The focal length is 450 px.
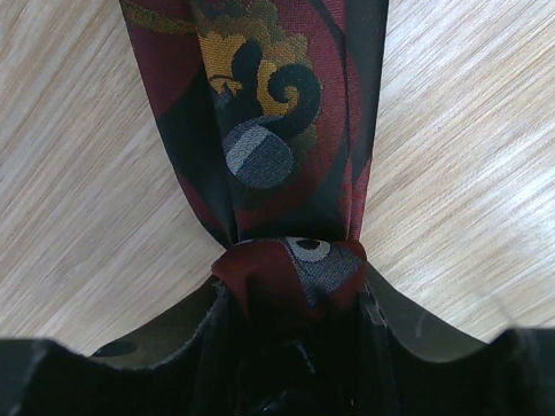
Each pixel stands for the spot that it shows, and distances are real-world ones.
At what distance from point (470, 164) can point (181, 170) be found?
85 millimetres

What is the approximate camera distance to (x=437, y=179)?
134 mm

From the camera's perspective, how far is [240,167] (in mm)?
119

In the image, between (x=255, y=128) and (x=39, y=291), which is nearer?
(x=255, y=128)

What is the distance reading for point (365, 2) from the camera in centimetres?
10.0

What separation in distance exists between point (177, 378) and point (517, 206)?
12.3cm

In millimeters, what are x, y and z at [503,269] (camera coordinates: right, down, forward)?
(83, 23, 160)

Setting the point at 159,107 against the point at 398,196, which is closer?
the point at 159,107

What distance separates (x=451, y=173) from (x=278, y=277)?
0.206 ft

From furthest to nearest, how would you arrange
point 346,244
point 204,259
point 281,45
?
1. point 204,259
2. point 346,244
3. point 281,45

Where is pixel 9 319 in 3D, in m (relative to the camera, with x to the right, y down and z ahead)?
(-0.097, 0.040, 0.169)

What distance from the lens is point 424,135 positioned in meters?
0.125

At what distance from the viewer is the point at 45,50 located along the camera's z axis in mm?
108

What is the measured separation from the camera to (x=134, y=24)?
4.05 inches

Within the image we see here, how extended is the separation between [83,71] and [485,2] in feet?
0.325

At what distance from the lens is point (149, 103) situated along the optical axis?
0.377 ft

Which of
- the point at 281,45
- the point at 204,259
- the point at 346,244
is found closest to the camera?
the point at 281,45

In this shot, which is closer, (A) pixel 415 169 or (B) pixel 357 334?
(B) pixel 357 334

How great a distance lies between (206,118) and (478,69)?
7.2cm

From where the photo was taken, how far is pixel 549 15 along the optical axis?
10.5 cm

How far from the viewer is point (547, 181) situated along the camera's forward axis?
13.6 cm

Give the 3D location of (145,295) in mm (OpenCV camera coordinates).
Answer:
(-47, 31, 163)

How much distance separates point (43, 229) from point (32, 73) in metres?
0.052
